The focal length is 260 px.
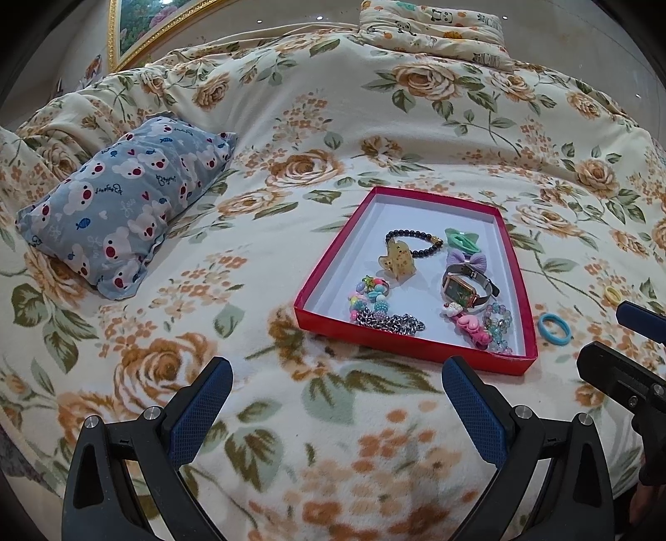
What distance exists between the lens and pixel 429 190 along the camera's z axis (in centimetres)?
46.9

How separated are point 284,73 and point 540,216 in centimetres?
68.9

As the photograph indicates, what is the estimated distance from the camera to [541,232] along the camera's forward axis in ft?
1.07

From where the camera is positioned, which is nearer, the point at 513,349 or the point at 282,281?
the point at 513,349

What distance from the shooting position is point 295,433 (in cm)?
16.0

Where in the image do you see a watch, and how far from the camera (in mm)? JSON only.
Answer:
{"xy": [466, 286], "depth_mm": 222}

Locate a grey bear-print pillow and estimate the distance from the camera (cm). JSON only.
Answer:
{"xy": [125, 204], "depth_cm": 33.5}

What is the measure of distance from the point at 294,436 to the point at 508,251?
307 millimetres

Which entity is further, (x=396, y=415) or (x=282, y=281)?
(x=282, y=281)

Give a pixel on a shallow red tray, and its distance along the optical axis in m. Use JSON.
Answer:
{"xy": [333, 254], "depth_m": 0.283}

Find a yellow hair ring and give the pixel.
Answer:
[613,295]

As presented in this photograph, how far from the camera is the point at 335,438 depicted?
150 mm

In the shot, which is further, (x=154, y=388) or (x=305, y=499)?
(x=154, y=388)

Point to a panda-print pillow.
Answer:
(433, 28)

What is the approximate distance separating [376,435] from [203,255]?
376 millimetres

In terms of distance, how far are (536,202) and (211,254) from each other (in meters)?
0.65

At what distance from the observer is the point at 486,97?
446mm

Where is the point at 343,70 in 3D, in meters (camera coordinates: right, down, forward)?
(0.015, -0.530, 0.470)

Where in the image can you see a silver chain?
(389, 322)

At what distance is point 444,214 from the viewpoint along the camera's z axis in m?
0.38

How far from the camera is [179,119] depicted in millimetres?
553

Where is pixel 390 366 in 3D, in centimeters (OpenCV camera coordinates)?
(4.3, 6.6, 19.8)

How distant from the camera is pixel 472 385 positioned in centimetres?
8.2
